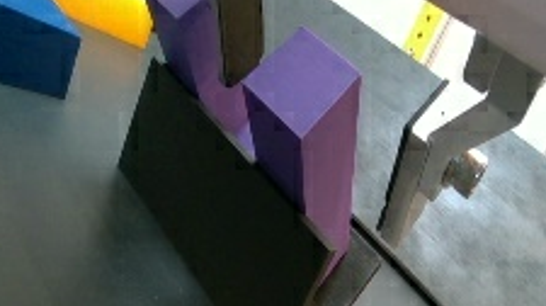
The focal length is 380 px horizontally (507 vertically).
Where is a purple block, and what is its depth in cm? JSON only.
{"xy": [304, 100], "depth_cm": 12.7}
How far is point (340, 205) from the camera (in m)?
0.171
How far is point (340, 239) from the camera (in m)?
0.194
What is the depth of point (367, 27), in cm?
50.3
